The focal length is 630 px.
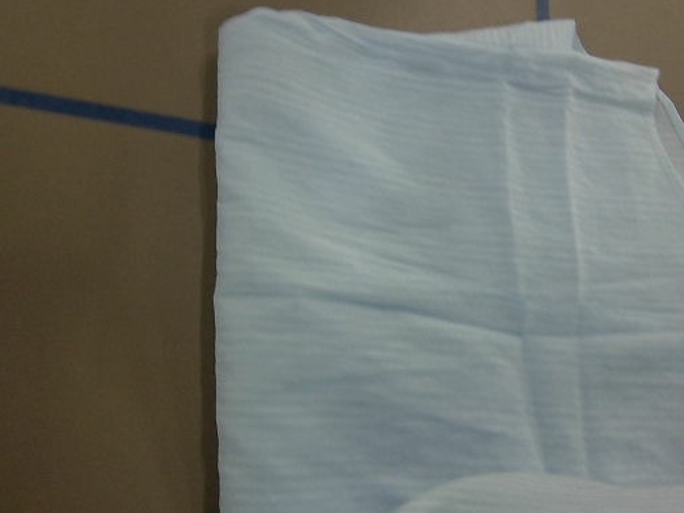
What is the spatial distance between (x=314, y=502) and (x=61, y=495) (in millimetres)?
121

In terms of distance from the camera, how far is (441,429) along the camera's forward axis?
0.35 metres

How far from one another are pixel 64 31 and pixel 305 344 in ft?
0.74

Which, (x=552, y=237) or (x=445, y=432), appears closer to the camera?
(x=445, y=432)

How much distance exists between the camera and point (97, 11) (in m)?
0.37

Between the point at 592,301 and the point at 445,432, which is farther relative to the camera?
the point at 592,301

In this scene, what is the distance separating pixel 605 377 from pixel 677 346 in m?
0.06

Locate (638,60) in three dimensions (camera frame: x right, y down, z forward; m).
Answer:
(0.210, -0.139, 0.442)

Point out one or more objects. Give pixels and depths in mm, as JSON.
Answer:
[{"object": "shirt", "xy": [454, 313], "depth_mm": 364}]

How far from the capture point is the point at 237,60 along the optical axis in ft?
1.23

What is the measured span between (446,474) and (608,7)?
0.34 meters

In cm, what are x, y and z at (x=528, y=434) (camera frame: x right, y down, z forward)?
(10.3, 9.9, 35.4)

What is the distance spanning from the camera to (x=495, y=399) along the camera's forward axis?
35.6 centimetres

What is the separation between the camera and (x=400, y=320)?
35.6cm

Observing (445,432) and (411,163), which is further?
(411,163)

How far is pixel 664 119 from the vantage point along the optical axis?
434 millimetres

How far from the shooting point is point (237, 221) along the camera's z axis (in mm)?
350

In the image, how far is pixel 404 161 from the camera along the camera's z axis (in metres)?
0.38
